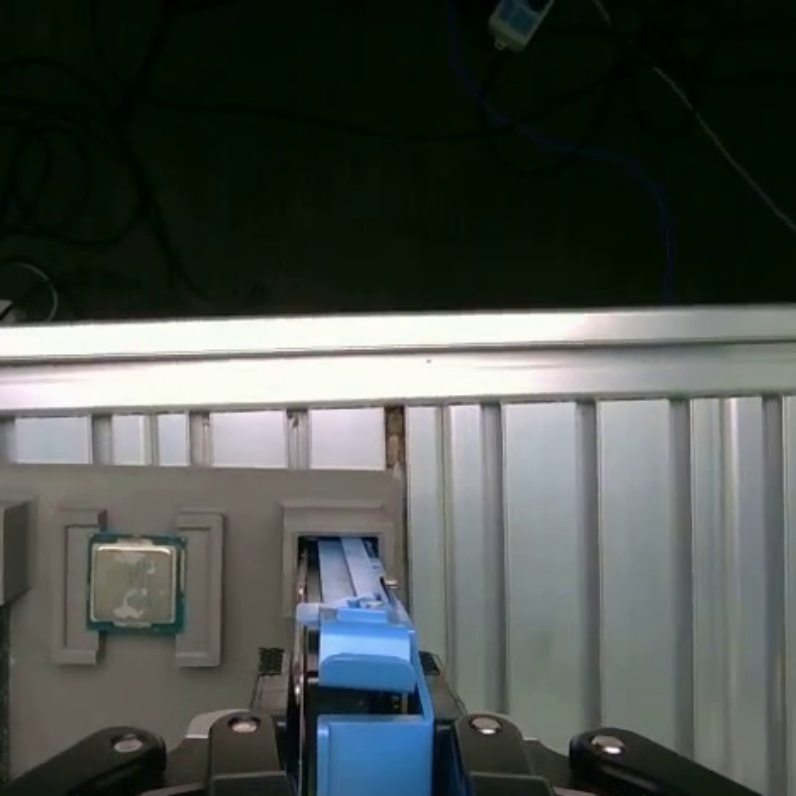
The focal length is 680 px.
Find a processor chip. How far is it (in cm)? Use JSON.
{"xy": [137, 582], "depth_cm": 25.6}
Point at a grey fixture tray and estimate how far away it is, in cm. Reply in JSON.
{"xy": [229, 495], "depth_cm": 26.8}
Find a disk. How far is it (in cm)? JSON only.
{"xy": [367, 655], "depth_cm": 12.9}
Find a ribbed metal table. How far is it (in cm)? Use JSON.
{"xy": [619, 513], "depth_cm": 28.3}
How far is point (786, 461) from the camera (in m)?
0.284
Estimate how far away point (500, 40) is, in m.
1.111
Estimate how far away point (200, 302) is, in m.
1.109
